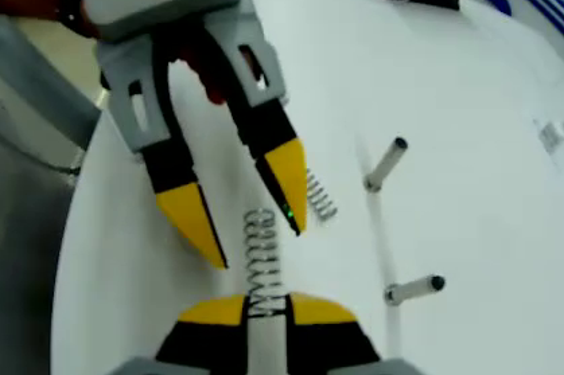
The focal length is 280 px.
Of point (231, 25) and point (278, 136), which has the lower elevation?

Point (278, 136) is lower.

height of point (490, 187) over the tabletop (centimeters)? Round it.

It's 0 centimeters up.

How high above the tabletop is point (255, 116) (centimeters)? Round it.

Its height is 9 centimeters.

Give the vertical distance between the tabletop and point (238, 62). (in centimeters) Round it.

It's 11 centimeters up.

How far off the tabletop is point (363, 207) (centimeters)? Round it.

Its height is 0 centimeters.

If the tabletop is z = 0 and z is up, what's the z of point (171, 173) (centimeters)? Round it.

It's 9 centimeters up.

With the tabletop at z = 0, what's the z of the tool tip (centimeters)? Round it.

The drop is 6 centimeters.

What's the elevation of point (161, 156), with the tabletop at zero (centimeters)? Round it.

It's 9 centimeters up.

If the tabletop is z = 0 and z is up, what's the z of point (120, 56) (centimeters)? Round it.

It's 12 centimeters up.

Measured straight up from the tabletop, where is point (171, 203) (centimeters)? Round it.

It's 8 centimeters up.

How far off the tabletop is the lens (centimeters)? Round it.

The camera is at 19 centimeters.

